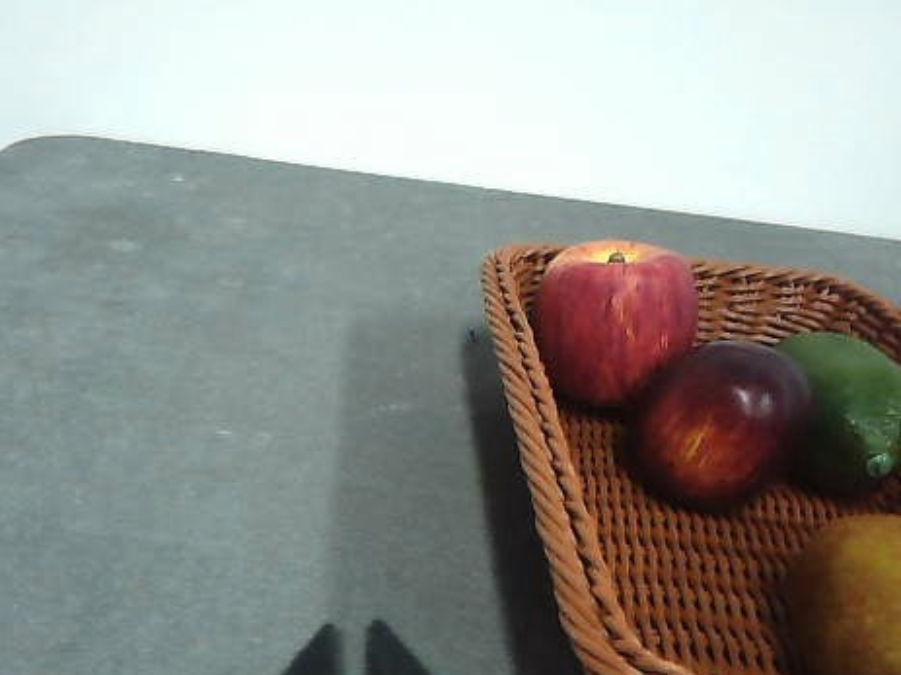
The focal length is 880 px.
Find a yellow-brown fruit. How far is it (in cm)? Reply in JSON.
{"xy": [880, 613], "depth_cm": 24.1}
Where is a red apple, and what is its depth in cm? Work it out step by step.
Position in the image: (613, 318)
Edges: (615, 240), (615, 405)
Span in the image = 405 - 240 = 165 px
Physical span ≈ 7.3 cm
Depth = focal length * physical span / span in the image = 880 * 7.3 / 165 = 38.9 cm
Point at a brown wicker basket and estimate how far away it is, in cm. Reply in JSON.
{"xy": [569, 520], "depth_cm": 24.8}
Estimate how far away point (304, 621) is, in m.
0.284
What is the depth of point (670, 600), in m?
0.300
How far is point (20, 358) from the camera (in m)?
0.399
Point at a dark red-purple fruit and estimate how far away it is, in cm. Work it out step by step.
Position in the image: (715, 423)
Edges: (662, 493), (780, 354)
Span in the image = sqrt((780 - 662)^2 + (493 - 354)^2) = 182 px
Physical span ≈ 6.7 cm
Depth = focal length * physical span / span in the image = 880 * 6.7 / 182 = 32.4 cm
